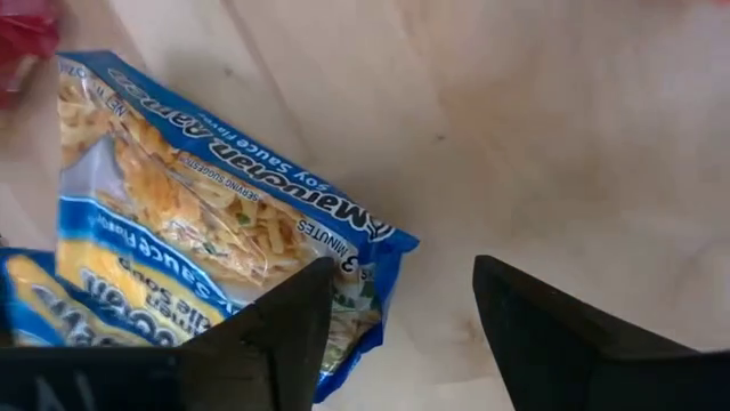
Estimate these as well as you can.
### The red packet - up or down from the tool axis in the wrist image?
up

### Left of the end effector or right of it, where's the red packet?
left

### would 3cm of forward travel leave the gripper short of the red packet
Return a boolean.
True

